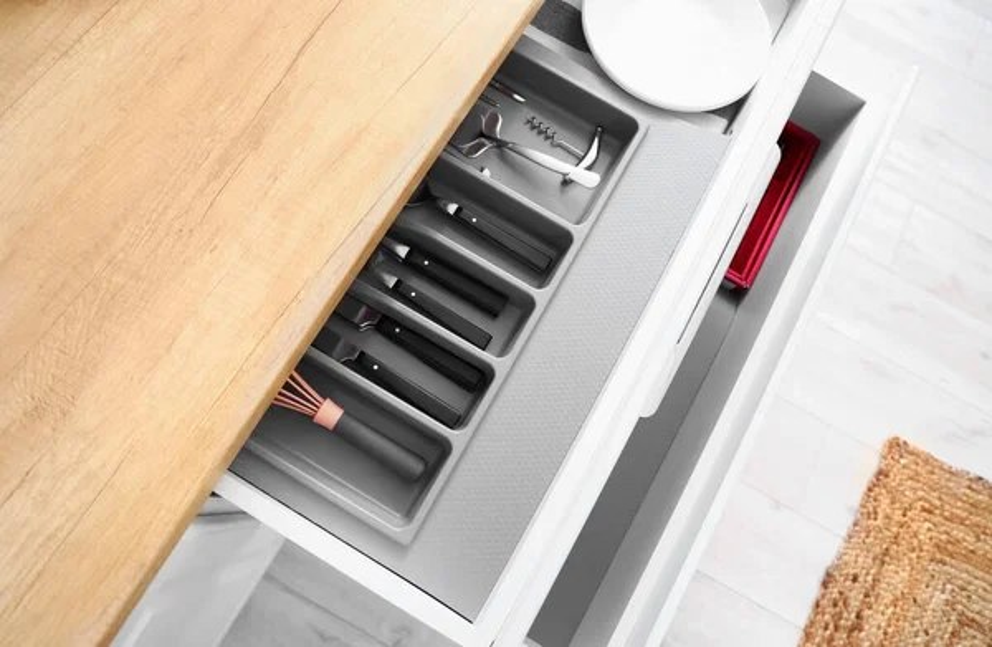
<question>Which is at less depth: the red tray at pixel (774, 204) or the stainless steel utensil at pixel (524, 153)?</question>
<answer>the stainless steel utensil</answer>
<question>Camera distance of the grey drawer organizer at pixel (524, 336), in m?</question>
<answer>approx. 1.057 m</answer>
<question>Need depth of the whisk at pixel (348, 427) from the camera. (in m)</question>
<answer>approx. 1.039 m</answer>
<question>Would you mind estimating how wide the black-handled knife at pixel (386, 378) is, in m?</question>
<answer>approx. 0.018 m</answer>
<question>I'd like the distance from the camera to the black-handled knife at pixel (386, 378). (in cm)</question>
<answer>approx. 107.8 cm</answer>
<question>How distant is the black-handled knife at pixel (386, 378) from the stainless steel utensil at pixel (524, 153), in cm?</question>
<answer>approx. 25.2 cm</answer>
